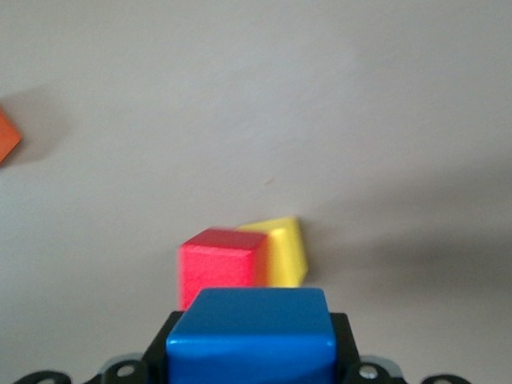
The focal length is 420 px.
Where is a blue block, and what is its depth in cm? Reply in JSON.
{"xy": [251, 352], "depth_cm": 12.8}
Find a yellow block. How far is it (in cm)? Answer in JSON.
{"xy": [287, 268], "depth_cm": 31.2}
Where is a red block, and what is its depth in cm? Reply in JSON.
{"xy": [219, 257], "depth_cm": 26.3}
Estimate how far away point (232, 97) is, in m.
0.35
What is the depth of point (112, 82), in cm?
37.0
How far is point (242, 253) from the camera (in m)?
0.26
